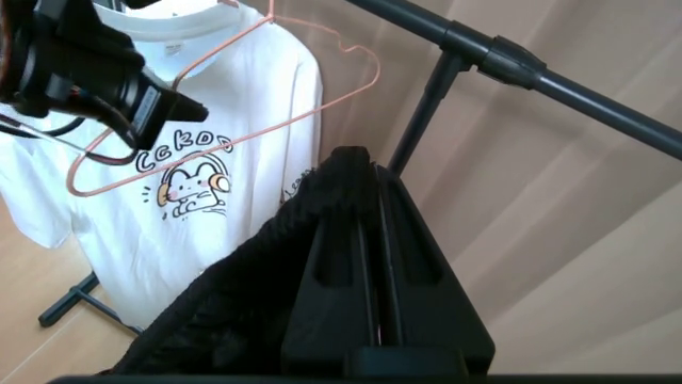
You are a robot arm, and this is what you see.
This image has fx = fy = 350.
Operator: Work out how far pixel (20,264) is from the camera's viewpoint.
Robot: 120.2cm
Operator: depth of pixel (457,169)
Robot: 63.4cm
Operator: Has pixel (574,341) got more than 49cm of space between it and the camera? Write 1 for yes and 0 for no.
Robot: 1
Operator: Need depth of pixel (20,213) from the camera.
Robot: 53.4cm
